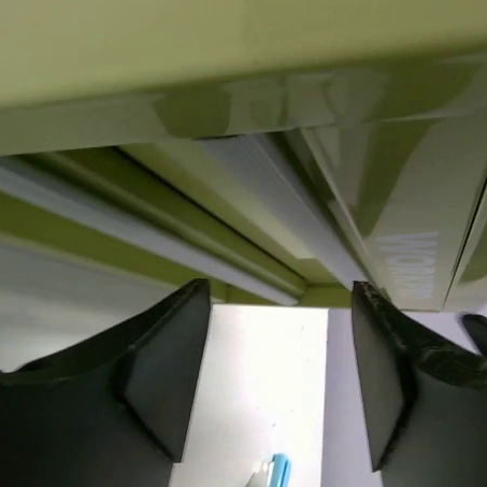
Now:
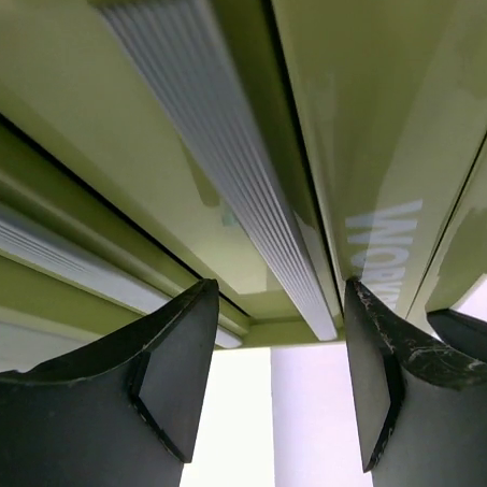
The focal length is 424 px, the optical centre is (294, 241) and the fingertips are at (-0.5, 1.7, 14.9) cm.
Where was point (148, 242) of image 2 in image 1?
[210, 218]
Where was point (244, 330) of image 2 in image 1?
[300, 291]
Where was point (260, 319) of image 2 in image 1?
[316, 283]
